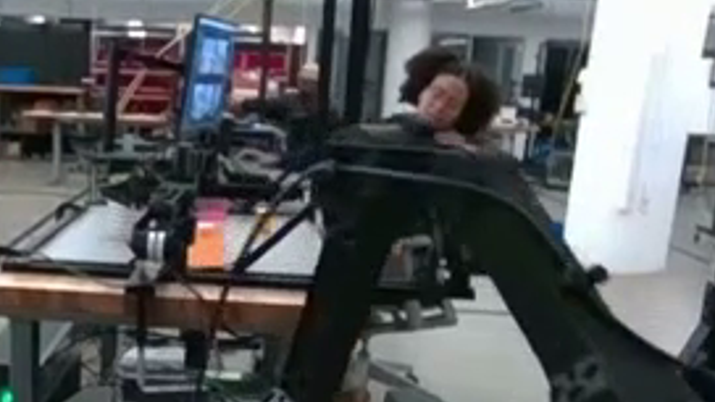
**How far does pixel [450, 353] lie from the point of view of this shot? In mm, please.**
The depth is 4281 mm.

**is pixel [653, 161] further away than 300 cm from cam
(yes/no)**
Yes.

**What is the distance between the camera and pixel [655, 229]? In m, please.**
Somewhere near 5.661 m.

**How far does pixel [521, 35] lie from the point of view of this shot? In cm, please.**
About 591.9 cm from the camera.

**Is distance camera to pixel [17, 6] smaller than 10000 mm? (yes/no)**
Yes.

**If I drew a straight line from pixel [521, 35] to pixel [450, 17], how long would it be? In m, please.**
About 0.469 m apart.

